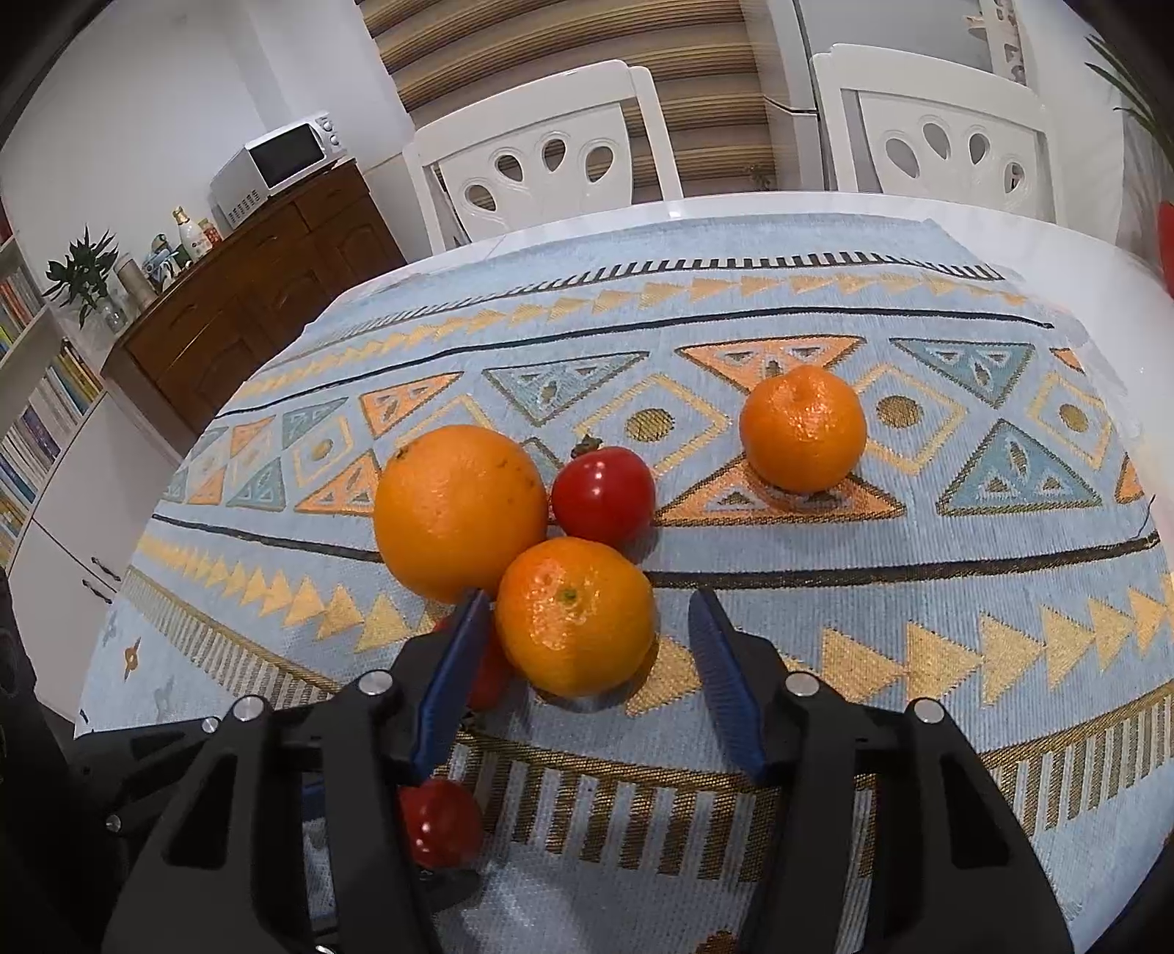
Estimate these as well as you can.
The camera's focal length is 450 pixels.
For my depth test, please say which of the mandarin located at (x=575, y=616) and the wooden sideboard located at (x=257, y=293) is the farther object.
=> wooden sideboard
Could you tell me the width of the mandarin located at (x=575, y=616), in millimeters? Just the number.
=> 44
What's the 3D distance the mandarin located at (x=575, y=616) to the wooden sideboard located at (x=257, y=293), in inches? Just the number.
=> 59.1
